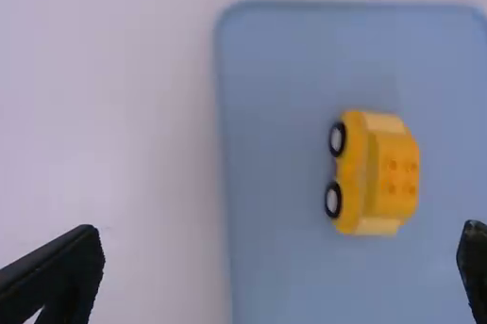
**From this vantage point, how far off is the blue tray located at x=280, y=67 in inches?**
12.0

**From this vantage point, how far off is the yellow taxi located at x=381, y=175 in inches?**
10.0

**right of the claw: the yellow taxi located at x=381, y=175?**
yep

